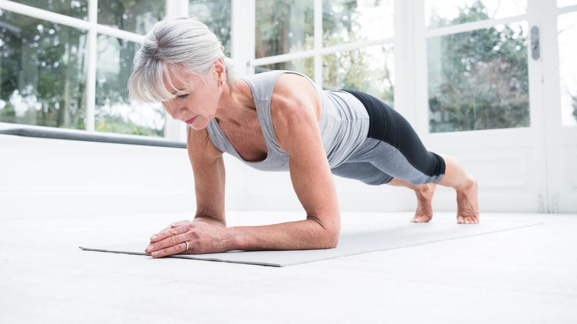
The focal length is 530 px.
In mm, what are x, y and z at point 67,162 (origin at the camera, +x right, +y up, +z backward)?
(-1617, -2, -3855)

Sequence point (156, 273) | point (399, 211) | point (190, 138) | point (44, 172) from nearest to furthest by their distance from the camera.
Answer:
point (156, 273) < point (190, 138) < point (44, 172) < point (399, 211)

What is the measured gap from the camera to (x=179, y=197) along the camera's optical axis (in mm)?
4676

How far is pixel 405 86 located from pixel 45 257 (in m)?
3.63

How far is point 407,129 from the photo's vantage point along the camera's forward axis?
86.9 inches

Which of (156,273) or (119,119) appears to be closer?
(156,273)

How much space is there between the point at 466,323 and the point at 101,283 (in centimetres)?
71

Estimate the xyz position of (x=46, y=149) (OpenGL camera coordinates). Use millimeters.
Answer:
(-1724, 92, -3746)

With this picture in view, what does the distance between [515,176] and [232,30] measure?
3.15 m

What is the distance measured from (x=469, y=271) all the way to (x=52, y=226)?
7.73 ft

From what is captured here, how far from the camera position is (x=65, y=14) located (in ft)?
13.4

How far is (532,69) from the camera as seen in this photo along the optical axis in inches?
162

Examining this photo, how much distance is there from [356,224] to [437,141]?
6.11 ft

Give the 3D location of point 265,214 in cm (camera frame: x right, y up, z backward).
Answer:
(-19, -42, -427)

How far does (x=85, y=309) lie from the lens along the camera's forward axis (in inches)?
33.0

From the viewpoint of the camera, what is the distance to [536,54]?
409 cm

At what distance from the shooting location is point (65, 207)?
3.83 meters

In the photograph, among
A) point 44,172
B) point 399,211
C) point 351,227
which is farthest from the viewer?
point 399,211

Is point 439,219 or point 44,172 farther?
point 44,172

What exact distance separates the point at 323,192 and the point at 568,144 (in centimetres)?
318

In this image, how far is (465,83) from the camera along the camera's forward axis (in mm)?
4410

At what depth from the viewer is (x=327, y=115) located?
5.98 ft

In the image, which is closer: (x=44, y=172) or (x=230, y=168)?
(x=44, y=172)
